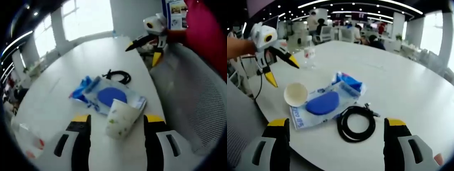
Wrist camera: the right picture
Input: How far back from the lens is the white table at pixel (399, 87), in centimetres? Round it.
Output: Roughly 37 cm from the viewpoint.
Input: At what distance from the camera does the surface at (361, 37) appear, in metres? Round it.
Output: 2.46 m from the camera.
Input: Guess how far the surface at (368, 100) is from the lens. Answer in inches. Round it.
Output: 12 in.
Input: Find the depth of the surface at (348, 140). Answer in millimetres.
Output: Close to 186 mm.
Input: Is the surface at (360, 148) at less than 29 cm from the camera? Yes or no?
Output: Yes
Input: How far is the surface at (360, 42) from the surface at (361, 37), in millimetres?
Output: Looks like 199 mm.
